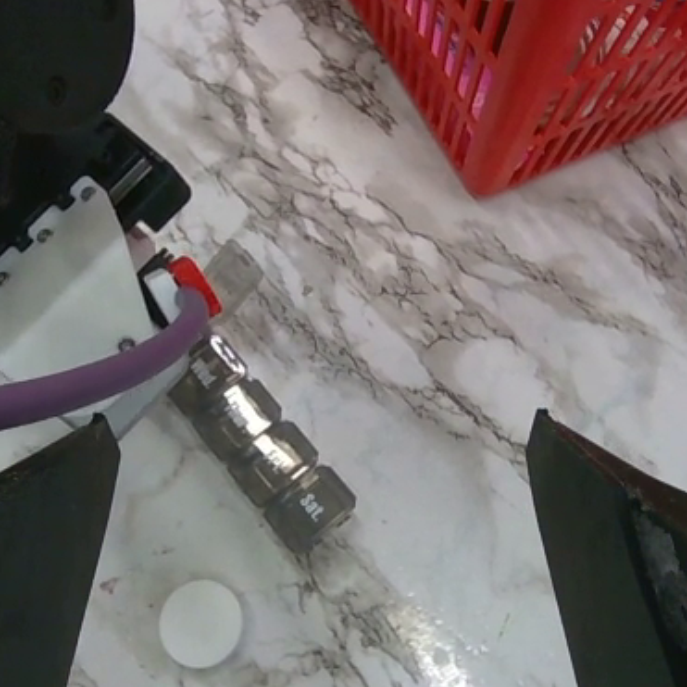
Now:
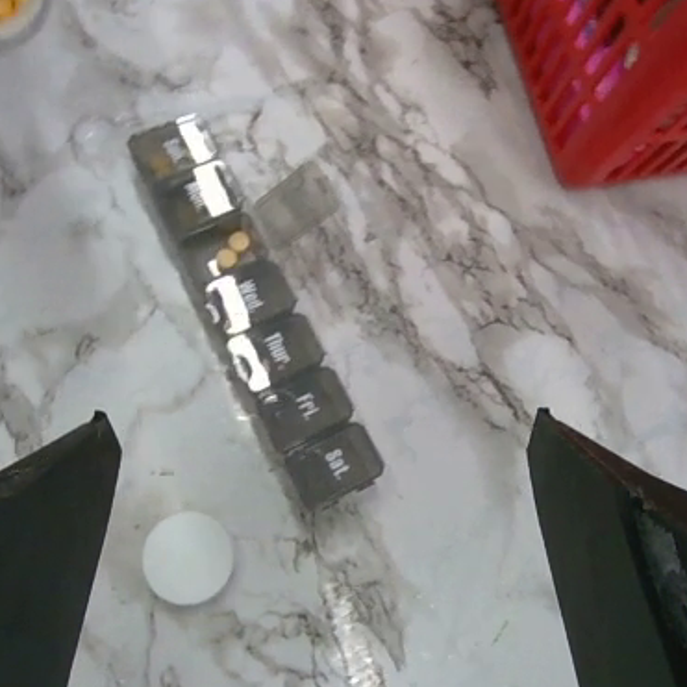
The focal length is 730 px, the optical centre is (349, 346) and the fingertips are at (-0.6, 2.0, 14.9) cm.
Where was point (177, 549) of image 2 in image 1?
[190, 617]
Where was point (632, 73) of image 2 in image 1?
[493, 90]
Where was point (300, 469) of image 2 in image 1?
[283, 519]
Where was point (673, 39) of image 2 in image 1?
[514, 58]
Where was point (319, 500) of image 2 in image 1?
[308, 543]
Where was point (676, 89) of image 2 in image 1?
[535, 96]
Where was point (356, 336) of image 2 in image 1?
[313, 383]
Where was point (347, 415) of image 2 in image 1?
[314, 460]
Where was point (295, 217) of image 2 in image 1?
[231, 291]
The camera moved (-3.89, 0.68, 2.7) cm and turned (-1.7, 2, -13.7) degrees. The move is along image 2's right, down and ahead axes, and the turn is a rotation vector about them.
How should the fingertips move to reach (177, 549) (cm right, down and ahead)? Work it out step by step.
Same point in image 1: (190, 617)
Lens distortion: small
Without the rotation = (190, 617) rotated by (1.7, -2, 13.7) degrees = (108, 547)
Parallax in x = 108 - 177 = -69 px
Pixels from centre = 108 - 349 = -241 px
Depth = (focal length * move right - pixels from centre * move ahead) / parallax = (730 * (-3.89) - (-241) * 2.7) / (-69) = (-2839.7 - (-650.7)) / (-69) = -2189 / (-69) = 31.7 cm
Right of the camera = (x - centre x) * depth / focal length = (177 - 349) * 31.7 / 730 = -7.5 cm
Down from the camera = (y - centre y) * depth / focal length = (549 - 346) * 31.7 / 730 = 8.8 cm
Offset = (right, down, depth) - fingertips = (-7.5, 8.8, 31.7) - (-0.6, 2.0, 14.9) = (-6.9, 6.8, 16.8) cm
Between the fingers? no
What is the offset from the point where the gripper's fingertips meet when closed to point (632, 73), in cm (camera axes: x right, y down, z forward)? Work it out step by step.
Same point in image 1: (493, 90)
Lens distortion: small
Without the rotation = (493, 90) rotated by (1.7, -2, 13.7) degrees = (527, 106)
Parallax in x = 527 - 632 = -105 px
Pixels from centre = 527 - 349 = 178 px
Depth = (focal length * move right - pixels from centre * move ahead) / parallax = (730 * (-3.89) - 178 * 2.7) / (-105) = (-2839.7 - 480.6) / (-105) = -3320.3 / (-105) = 31.6 cm
Right of the camera ~ 12.4 cm
Down from the camera ~ -12.0 cm
Offset = (right, down, depth) - fingertips = (12.4, -12.0, 31.6) - (-0.6, 2.0, 14.9) = (13.0, -14.0, 16.7) cm
Between the fingers? no
